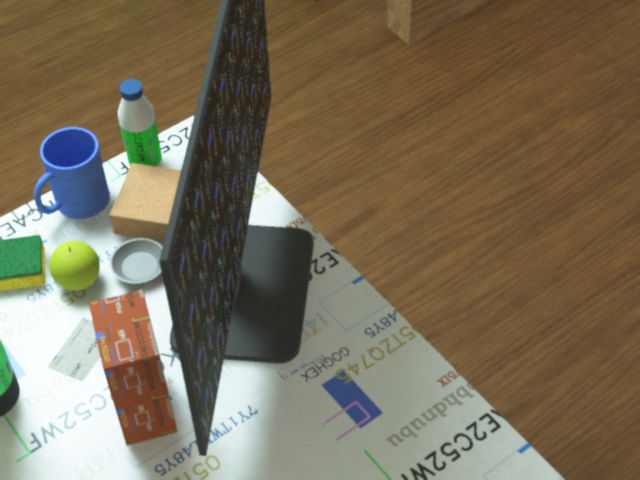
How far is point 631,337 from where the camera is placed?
7.332 ft

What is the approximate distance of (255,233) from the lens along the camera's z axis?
1590mm

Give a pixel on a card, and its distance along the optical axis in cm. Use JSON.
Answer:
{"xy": [77, 352], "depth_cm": 148.3}

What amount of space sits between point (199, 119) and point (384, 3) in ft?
6.004

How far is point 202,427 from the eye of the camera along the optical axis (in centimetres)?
125.9

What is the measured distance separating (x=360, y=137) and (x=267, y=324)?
3.789 feet

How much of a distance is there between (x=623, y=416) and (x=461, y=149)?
0.724m

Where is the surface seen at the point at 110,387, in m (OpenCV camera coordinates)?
(-0.235, 0.166, 1.293)

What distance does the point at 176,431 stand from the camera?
55.32 inches

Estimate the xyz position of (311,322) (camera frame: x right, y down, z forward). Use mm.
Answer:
(-11, 108, 1507)

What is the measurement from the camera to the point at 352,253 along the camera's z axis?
2378mm

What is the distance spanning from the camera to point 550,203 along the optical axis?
8.049 feet

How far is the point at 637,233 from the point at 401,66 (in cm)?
69.8

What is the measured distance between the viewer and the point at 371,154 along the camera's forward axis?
100.49 inches

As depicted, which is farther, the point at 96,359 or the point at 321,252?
the point at 321,252

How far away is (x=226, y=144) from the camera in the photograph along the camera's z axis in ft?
4.227

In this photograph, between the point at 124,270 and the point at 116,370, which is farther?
the point at 124,270

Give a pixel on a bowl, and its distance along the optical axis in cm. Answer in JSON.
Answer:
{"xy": [136, 260], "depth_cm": 157.2}

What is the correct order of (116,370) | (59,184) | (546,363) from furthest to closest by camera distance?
1. (546,363)
2. (59,184)
3. (116,370)
